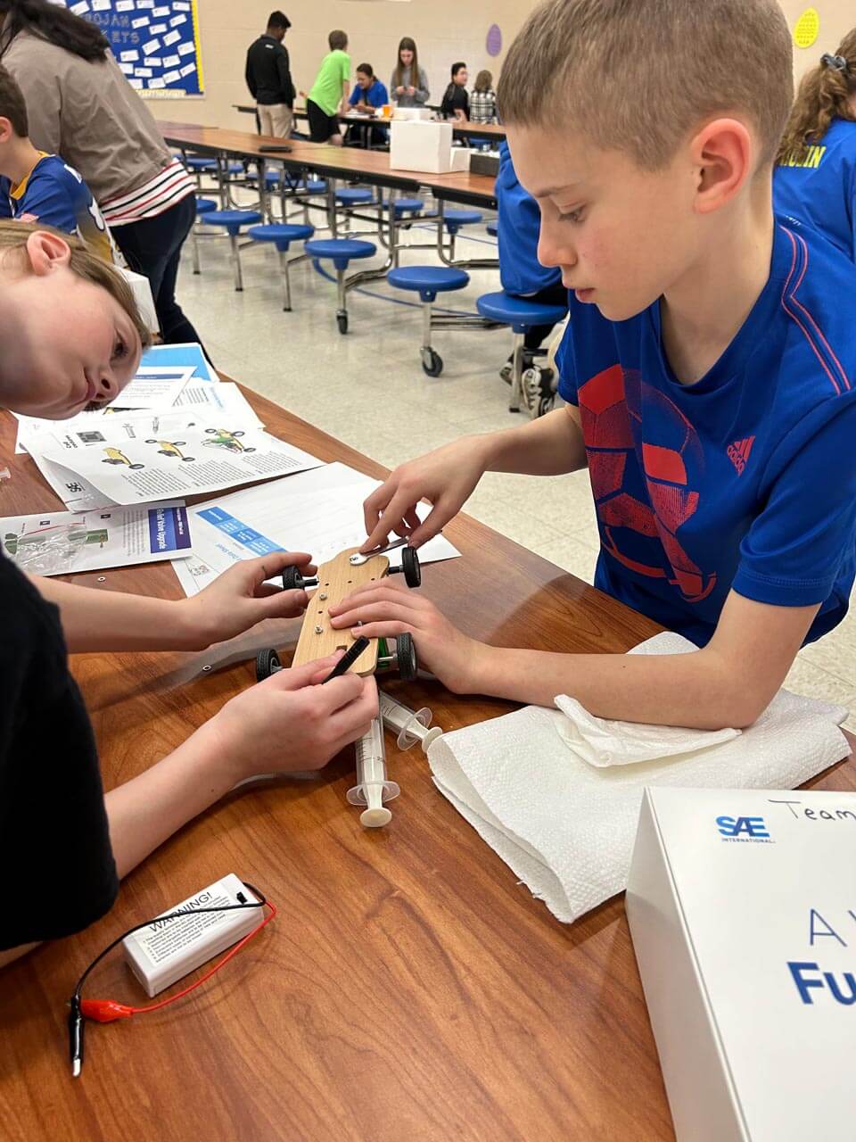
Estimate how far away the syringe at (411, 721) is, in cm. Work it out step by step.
Endpoints: (380, 710), (442, 733)
Physical span: about 6.1 cm
Apparent span = sqrt((442 - 380)^2 + (733 - 710)^2) = 66 px
Focal length: about 820 px
Distance from the camera = focal length * physical span / apparent span = 820 * 6.1 / 66 = 75.8 cm
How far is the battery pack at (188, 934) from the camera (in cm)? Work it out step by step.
Endpoints: (133, 973), (258, 891)
Physical span: about 10.0 cm
Apparent span = sqrt((258 - 133)^2 + (973 - 891)^2) = 149 px
Distance from the camera = focal length * physical span / apparent span = 820 * 10.0 / 149 = 55.0 cm
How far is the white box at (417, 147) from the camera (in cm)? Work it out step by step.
Endpoints: (389, 147), (452, 147)
Physical span: about 32.0 cm
Apparent span = 452 - 389 = 63 px
Distance from the camera = focal length * physical span / apparent span = 820 * 32.0 / 63 = 416.5 cm
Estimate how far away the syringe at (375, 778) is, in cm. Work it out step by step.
Endpoints: (381, 716), (363, 826)
Physical span: about 9.1 cm
Apparent span = sqrt((381 - 363)^2 + (826 - 716)^2) = 111 px
Distance from the camera = focal length * physical span / apparent span = 820 * 9.1 / 111 = 67.2 cm
